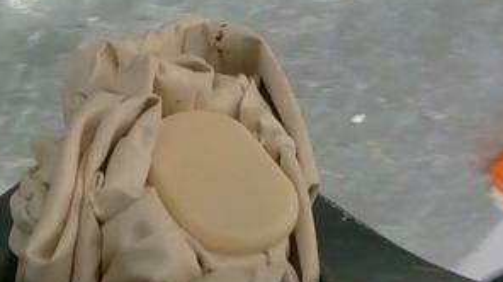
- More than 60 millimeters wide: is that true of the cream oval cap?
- no
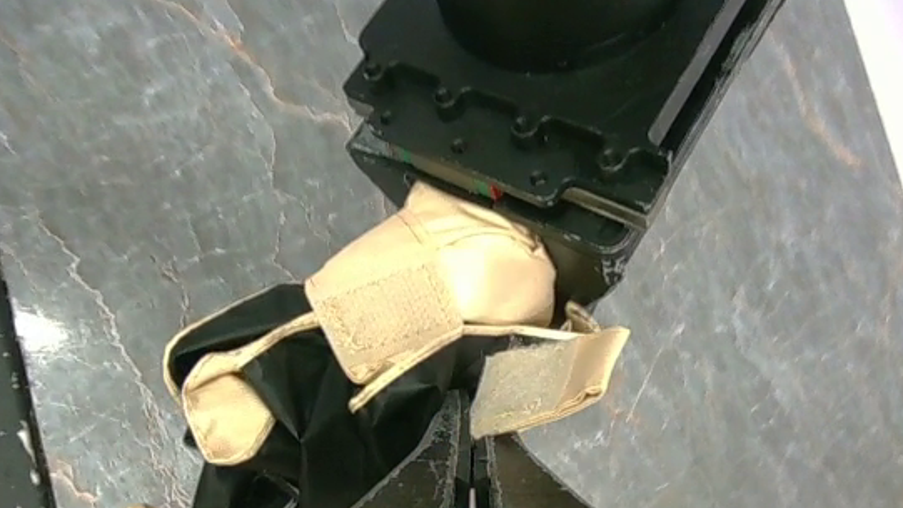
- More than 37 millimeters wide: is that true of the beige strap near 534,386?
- no
